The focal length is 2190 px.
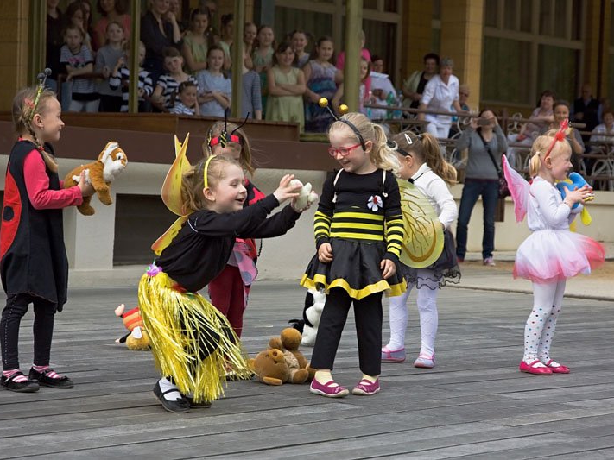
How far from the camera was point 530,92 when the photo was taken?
4655 centimetres

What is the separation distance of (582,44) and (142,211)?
26.1 metres

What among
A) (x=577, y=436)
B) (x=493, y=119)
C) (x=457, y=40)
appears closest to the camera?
(x=577, y=436)

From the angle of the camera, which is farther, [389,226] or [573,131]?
[573,131]

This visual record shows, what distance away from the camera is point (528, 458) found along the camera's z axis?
8.95 meters

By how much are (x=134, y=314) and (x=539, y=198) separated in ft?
9.39

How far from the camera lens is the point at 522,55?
46245mm

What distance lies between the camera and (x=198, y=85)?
23303mm

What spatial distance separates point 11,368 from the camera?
1113cm

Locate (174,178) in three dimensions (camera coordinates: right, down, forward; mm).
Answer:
(-657, -256, 10808)

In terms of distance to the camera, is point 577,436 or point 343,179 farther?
point 343,179

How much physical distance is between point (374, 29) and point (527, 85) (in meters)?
7.48

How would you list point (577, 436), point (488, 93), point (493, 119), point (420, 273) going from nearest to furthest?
point (577, 436)
point (420, 273)
point (493, 119)
point (488, 93)

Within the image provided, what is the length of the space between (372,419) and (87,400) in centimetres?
146

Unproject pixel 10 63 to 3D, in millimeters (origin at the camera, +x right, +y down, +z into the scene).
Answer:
(-3243, -1825, 23967)

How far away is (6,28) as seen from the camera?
24.0 m

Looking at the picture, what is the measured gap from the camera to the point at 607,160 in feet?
121

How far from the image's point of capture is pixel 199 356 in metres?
10.4

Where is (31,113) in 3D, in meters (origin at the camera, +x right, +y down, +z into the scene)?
(-1.43, -0.60, 11.33)

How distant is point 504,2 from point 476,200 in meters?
16.3

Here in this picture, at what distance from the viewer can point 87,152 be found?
21.2 meters

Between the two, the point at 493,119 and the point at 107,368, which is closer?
the point at 107,368

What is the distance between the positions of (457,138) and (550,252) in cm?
1902
